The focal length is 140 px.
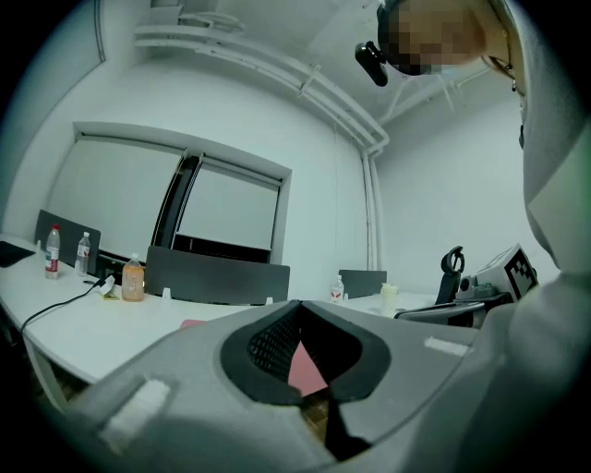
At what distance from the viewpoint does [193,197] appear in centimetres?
84.2

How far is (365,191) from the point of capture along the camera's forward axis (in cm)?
167.8

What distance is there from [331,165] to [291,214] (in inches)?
31.89

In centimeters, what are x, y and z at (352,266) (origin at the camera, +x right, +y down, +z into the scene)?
(55.0, 32.6, 130.8)

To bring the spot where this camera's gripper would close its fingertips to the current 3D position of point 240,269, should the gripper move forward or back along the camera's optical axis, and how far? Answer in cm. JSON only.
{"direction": "forward", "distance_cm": 59.5}

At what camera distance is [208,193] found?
90.0 cm

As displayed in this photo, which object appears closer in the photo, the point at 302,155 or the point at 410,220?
the point at 302,155

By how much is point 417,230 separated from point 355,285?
3.197 ft

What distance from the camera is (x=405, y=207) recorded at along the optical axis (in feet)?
4.640

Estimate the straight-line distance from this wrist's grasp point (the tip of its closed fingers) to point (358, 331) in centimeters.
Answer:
5.7

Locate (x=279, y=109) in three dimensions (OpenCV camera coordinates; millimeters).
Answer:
(-180, -1283, 1149)

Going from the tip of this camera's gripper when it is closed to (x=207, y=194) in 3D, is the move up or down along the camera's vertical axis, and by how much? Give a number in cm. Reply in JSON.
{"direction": "up", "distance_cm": 34.0}

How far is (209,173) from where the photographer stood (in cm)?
91.7

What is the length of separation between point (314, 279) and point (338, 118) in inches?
74.34

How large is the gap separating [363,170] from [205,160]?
6.180 ft

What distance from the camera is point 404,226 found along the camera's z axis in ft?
4.582

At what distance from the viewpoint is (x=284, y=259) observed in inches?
36.30

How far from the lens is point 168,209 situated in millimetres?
756

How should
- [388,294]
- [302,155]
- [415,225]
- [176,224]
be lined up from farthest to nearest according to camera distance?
[415,225] → [302,155] → [176,224] → [388,294]

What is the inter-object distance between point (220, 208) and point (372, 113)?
2.616m

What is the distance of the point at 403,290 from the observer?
126.0 centimetres

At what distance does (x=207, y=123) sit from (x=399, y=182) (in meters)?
2.135

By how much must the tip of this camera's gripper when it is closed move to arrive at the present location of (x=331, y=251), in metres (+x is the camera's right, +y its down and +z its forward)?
(0.296, 0.103, 1.066)

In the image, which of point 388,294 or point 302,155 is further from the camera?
point 302,155

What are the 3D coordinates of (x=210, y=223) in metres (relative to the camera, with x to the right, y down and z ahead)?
(-0.609, -0.075, 0.886)

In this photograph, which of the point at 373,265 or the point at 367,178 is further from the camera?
the point at 367,178

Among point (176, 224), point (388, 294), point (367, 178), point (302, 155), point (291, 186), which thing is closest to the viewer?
point (388, 294)
